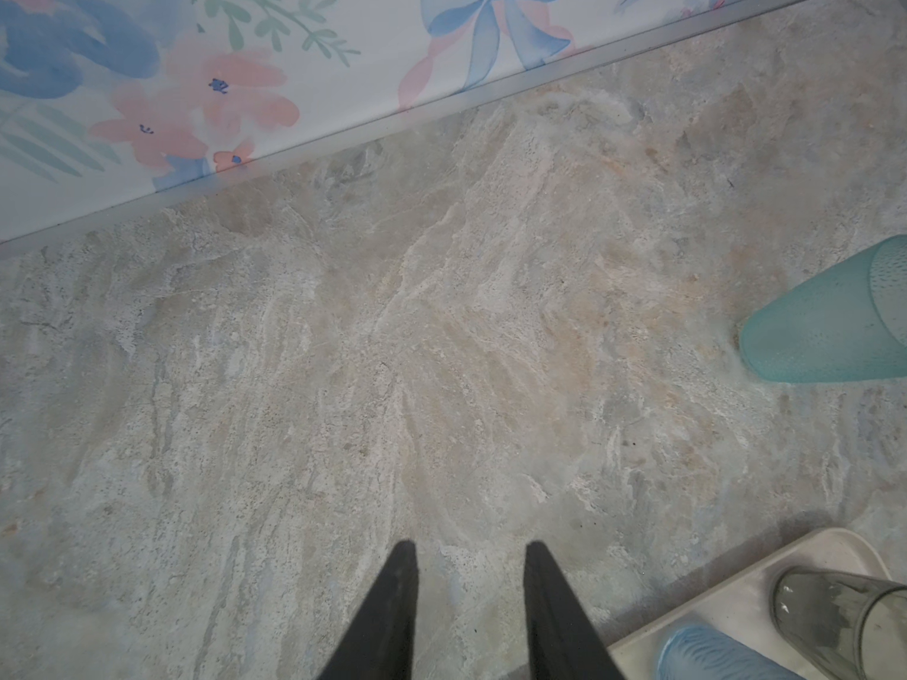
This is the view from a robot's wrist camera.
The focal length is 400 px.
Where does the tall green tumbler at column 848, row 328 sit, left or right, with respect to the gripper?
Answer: Hmm, right.
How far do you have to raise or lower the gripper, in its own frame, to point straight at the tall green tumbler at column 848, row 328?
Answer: The gripper should go 2.5 centimetres down.
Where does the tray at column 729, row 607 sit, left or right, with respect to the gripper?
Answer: Hmm, right.
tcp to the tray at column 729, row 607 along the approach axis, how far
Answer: Close to 11.6 centimetres.
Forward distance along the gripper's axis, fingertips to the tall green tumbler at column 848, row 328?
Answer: Close to 16.4 centimetres.
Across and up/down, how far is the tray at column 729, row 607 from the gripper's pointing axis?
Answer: You'd move 19.1 centimetres right and 22.0 centimetres down.
